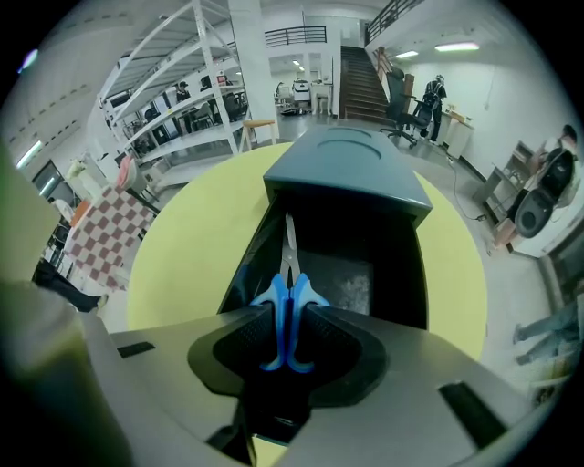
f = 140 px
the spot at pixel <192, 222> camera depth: 20 centimetres.
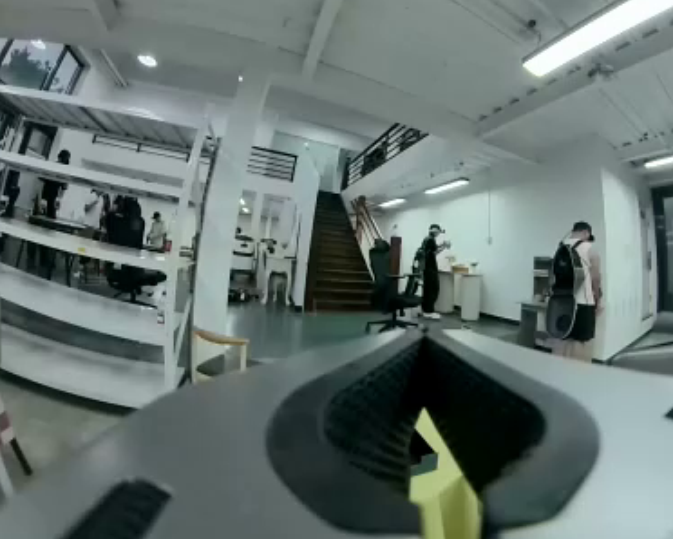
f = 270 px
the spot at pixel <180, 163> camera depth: 560 centimetres.
